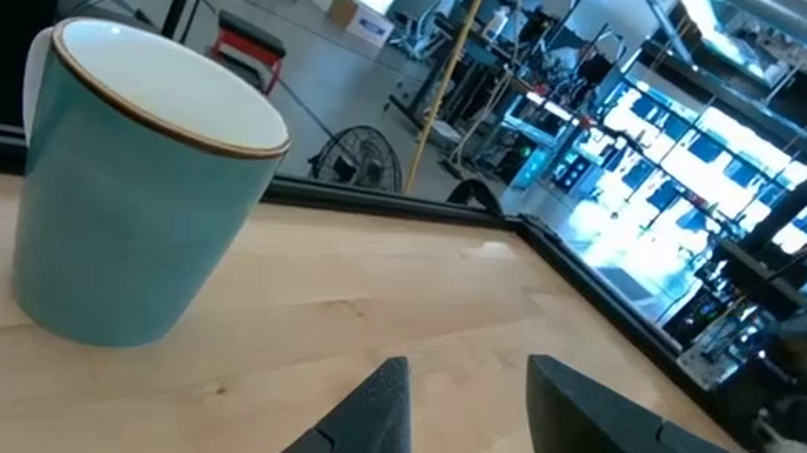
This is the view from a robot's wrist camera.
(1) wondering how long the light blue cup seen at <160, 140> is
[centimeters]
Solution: 14.2
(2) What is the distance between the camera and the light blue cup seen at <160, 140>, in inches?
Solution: 7.6
